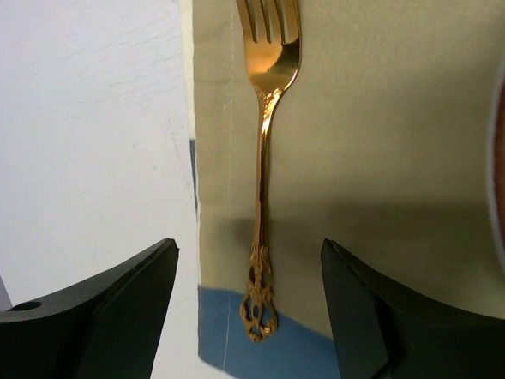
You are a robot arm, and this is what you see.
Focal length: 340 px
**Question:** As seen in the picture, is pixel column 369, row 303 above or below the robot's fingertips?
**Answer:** Below.

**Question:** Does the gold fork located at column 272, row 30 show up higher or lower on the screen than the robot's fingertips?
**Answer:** Higher.

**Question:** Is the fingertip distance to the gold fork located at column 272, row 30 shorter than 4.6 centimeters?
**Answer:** Nope.

